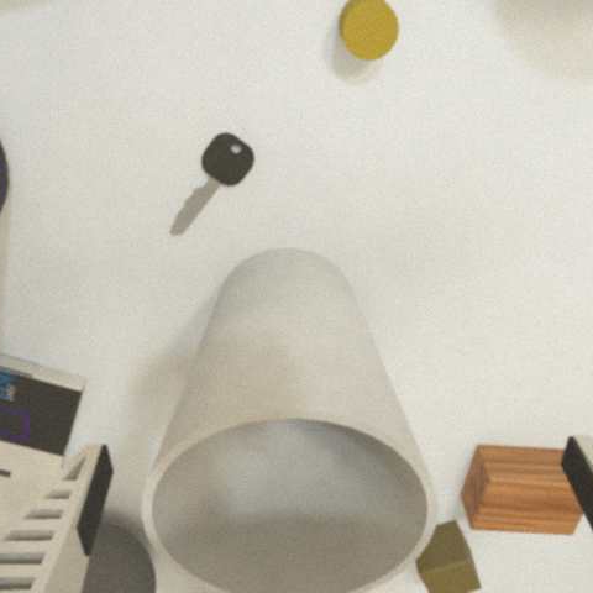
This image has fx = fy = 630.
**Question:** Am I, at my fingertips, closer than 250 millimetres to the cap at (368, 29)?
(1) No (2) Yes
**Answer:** 2

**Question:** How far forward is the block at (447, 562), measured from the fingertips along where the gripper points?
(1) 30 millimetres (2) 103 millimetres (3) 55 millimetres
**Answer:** 2

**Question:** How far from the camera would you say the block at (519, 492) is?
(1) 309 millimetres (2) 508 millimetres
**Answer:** 1

